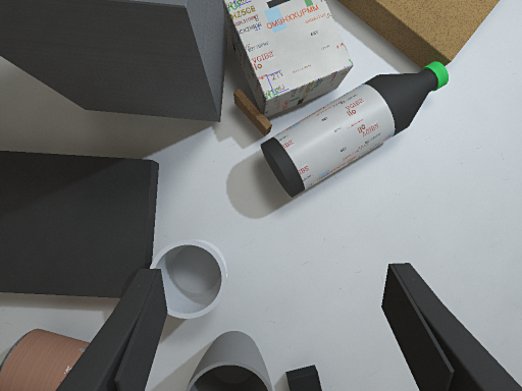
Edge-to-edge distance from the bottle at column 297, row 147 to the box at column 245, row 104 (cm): 1.0
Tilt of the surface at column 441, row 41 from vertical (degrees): 90
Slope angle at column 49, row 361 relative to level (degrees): 42
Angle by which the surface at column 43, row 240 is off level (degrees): 0
